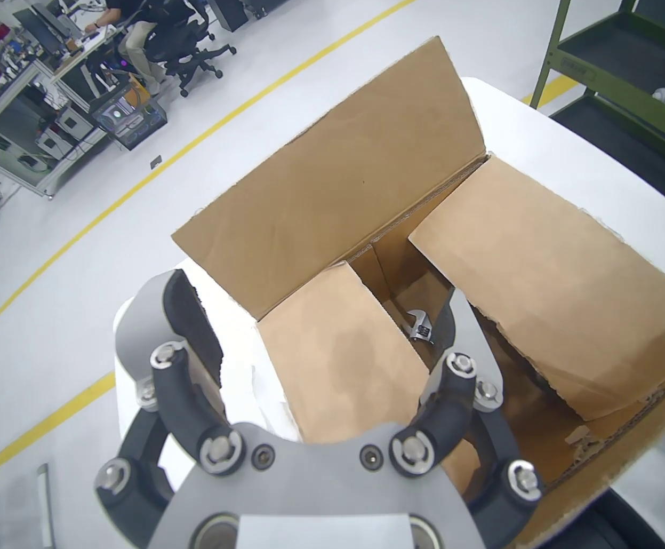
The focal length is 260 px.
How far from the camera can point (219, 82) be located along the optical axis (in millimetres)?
2197

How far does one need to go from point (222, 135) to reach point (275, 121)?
445mm

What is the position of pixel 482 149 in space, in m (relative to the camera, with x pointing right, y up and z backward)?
(0.142, 0.118, -0.243)

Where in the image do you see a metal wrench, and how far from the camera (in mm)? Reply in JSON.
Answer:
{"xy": [422, 328], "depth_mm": 363}

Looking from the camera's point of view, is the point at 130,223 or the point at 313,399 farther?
the point at 130,223

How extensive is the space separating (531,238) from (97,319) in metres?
2.09

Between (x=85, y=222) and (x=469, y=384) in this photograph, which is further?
(x=85, y=222)

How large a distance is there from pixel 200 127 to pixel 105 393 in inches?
78.09

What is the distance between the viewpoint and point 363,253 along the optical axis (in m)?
0.27

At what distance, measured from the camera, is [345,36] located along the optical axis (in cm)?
191.7

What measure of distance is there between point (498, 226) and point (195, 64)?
10.181ft

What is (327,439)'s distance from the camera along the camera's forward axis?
20.7 cm

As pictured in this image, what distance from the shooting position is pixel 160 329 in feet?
0.26

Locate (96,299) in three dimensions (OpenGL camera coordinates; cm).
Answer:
(-155.4, -16.5, -154.4)

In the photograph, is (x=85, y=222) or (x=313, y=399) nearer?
(x=313, y=399)

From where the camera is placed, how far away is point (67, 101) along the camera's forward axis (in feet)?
6.94

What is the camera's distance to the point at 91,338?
1.42 meters

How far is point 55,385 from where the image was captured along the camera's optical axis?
4.473 feet
